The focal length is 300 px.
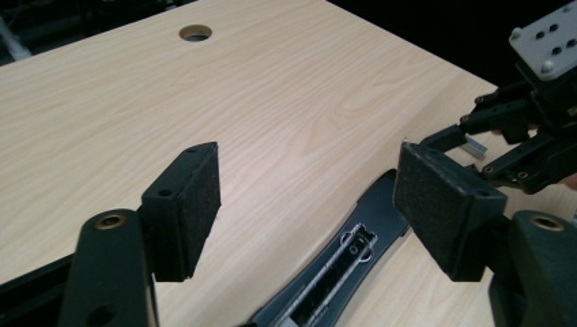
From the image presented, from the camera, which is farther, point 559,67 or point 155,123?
point 155,123

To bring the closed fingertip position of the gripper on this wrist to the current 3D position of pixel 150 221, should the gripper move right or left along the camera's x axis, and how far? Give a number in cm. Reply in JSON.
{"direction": "left", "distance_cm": 4.4}

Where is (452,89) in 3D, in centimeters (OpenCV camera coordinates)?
(22.9, -10.4, 41.1)

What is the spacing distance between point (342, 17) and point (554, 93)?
383mm

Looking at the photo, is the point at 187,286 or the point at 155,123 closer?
the point at 187,286

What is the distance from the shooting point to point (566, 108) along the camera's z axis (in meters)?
0.20

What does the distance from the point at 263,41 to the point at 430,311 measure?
401 millimetres

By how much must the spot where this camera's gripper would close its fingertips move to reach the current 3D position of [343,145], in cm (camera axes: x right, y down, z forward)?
(5.2, -2.3, 22.2)

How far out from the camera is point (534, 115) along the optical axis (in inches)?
9.33

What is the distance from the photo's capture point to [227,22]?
18.60 inches

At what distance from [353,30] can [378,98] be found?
166mm

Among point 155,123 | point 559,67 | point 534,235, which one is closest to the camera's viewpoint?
point 534,235

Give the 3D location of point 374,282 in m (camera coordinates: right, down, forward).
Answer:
(0.072, 0.099, 0.245)

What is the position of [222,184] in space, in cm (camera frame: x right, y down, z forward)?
(-6.5, 2.1, 29.2)

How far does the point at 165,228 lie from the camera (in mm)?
74

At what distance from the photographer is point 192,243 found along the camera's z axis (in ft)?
0.26

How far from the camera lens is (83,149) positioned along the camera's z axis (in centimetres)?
30.5

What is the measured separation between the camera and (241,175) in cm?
30.1

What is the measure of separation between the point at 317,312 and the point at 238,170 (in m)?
0.16

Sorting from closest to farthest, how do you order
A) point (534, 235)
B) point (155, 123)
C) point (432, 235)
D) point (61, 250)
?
point (534, 235) < point (432, 235) < point (61, 250) < point (155, 123)

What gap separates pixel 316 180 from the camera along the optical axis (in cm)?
30.3

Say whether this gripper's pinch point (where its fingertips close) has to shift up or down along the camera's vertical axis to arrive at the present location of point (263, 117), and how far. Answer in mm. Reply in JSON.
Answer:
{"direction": "up", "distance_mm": 56}

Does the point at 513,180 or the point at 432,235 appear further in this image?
the point at 513,180

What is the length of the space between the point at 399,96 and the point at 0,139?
45.9 centimetres

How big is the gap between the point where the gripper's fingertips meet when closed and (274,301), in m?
0.14

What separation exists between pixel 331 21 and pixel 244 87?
0.23 metres

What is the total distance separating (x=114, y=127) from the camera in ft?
1.07
